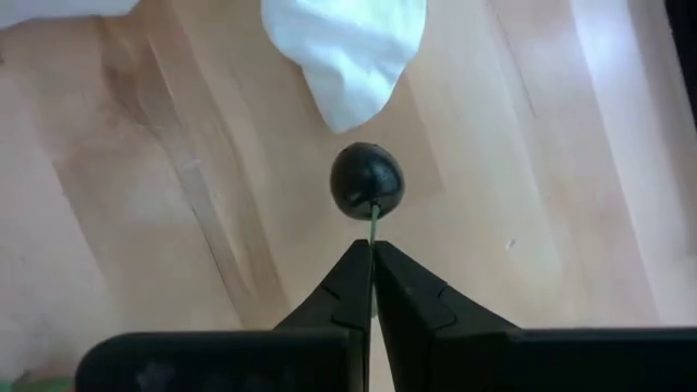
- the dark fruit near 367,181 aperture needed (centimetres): 2.5
